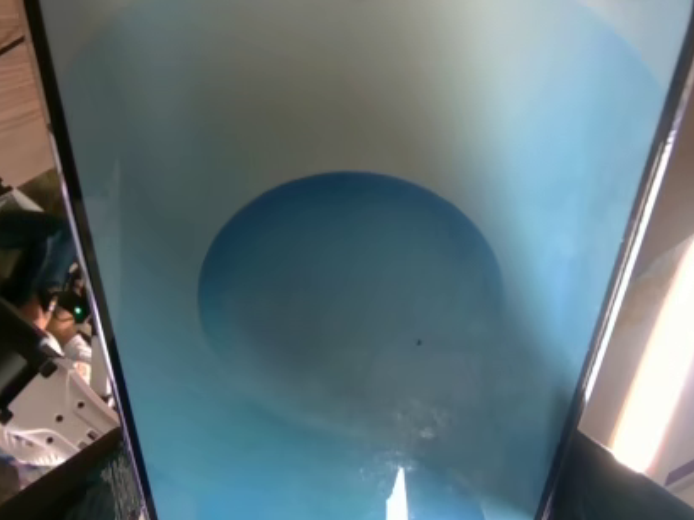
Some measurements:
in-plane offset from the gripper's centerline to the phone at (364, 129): right by 0 cm, up by 6 cm
